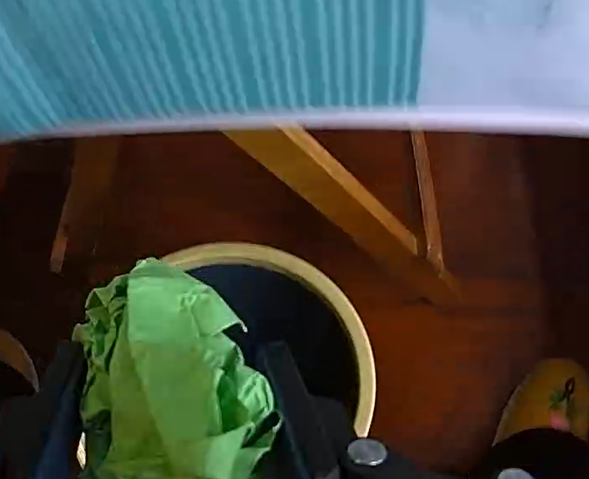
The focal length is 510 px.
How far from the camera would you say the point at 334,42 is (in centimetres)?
10.6

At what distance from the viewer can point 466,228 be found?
27.09 inches

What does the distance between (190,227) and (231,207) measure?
6.6 centimetres

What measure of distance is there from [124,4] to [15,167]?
0.837 metres

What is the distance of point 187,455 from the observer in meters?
0.089

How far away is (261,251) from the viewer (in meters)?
0.418

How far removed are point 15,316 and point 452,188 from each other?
2.199ft

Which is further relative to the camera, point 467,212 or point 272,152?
point 467,212

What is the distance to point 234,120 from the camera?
0.128 meters

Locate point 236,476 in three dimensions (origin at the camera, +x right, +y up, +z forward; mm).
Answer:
(-9, -46, 92)

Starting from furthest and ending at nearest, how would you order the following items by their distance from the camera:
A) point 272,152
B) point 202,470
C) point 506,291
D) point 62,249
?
1. point 506,291
2. point 62,249
3. point 272,152
4. point 202,470

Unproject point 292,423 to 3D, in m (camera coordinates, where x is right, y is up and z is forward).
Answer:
(0.001, -0.034, 0.091)

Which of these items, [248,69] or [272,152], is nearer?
[248,69]

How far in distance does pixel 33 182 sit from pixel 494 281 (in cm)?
73.6

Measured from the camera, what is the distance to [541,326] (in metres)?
0.617

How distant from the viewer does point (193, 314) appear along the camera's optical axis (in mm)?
107

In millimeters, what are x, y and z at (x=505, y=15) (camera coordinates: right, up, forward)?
(48, 46, 96)

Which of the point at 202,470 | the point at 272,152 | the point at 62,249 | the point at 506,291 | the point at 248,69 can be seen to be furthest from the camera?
the point at 506,291

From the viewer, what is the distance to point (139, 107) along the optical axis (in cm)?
12.4

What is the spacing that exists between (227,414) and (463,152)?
0.718m

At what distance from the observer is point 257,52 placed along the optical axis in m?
0.108

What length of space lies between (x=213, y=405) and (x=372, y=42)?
0.269 ft

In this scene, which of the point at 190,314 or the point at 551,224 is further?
the point at 551,224
